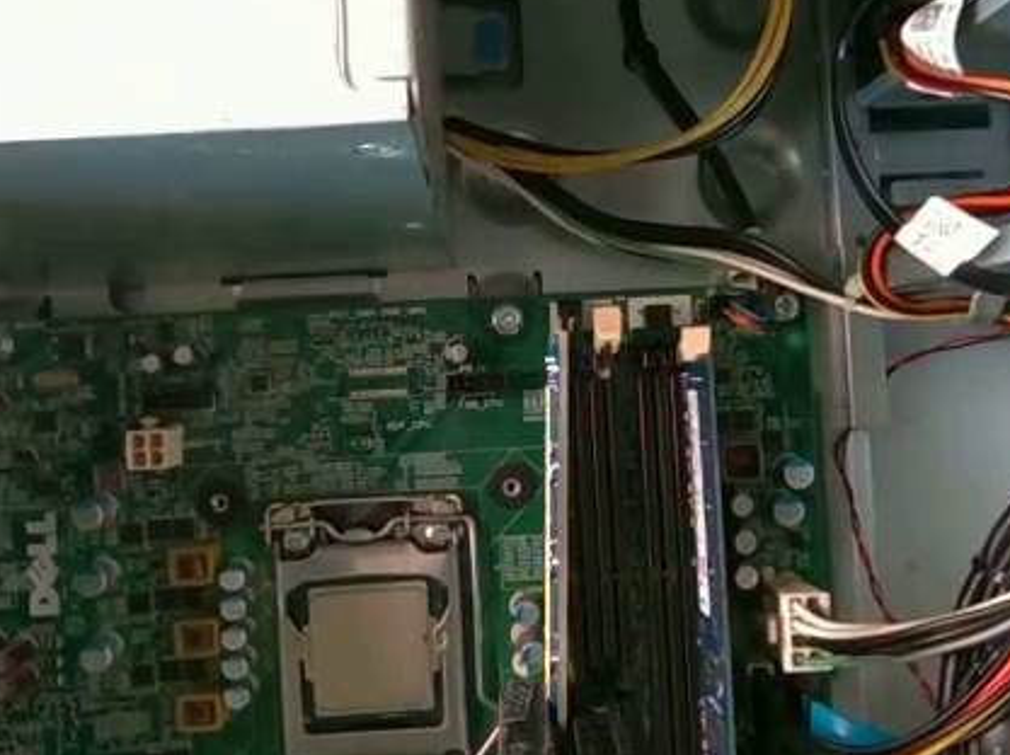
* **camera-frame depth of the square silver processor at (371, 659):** 241 mm
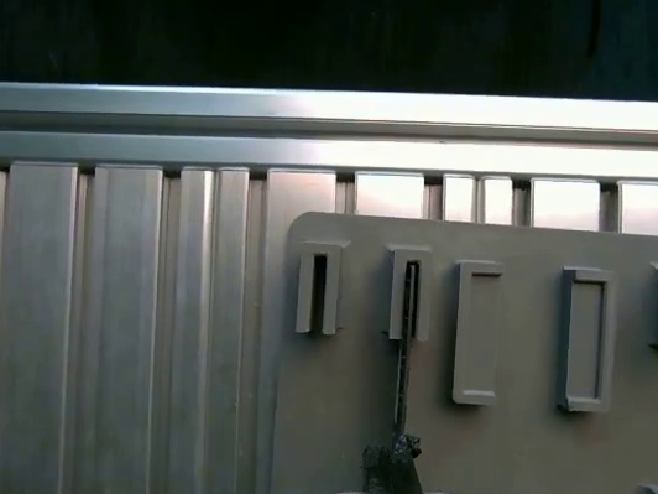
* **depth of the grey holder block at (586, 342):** 202 mm
